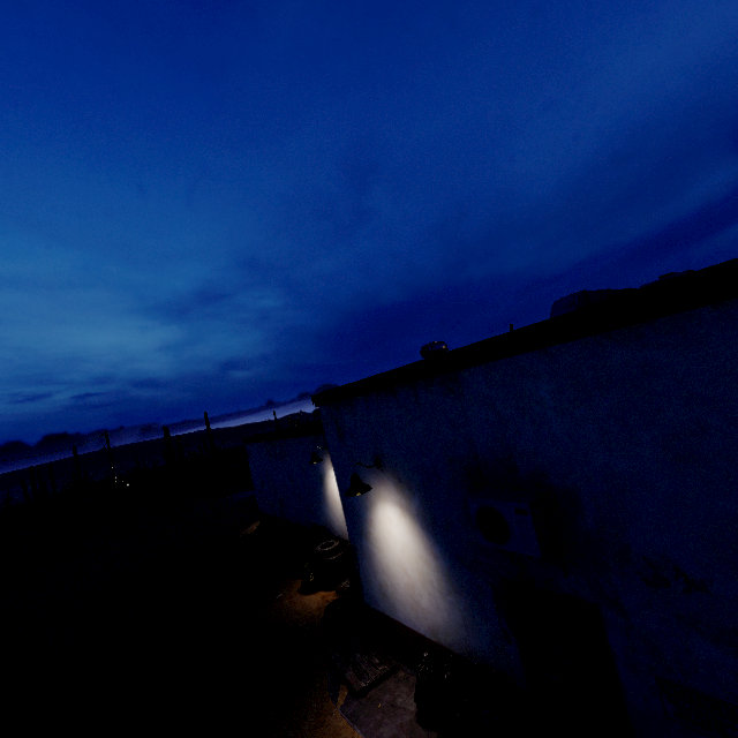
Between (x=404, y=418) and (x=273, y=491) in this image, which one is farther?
(x=273, y=491)

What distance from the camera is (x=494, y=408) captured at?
4.30 meters

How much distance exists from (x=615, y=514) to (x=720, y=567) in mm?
738

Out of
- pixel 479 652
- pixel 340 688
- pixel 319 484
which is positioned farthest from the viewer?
pixel 319 484

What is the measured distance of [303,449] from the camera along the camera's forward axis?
1231 cm

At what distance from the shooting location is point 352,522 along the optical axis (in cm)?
729

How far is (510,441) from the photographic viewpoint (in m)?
4.19

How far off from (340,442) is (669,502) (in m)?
5.13

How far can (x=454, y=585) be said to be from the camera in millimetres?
5246

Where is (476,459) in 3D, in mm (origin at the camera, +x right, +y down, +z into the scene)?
(1347, 1131, 4609)

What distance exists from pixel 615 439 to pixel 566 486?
72cm

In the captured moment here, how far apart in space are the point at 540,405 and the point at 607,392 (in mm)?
654

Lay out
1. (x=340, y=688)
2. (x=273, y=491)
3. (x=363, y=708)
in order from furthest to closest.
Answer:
(x=273, y=491)
(x=340, y=688)
(x=363, y=708)

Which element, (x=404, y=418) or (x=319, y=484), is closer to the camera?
(x=404, y=418)

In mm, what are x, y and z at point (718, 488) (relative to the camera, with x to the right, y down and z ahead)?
(2667, 910, 2812)

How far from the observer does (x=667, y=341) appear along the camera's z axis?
9.62 ft

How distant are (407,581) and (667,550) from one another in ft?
13.3

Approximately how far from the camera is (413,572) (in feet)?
19.6

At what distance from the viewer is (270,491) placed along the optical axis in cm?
1552

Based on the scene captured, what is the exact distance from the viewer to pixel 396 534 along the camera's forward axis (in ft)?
20.3

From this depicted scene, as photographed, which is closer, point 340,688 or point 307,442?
point 340,688

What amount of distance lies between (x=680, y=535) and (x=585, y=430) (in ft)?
3.45

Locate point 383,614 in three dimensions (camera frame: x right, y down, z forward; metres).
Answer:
(0.27, 4.56, 6.87)
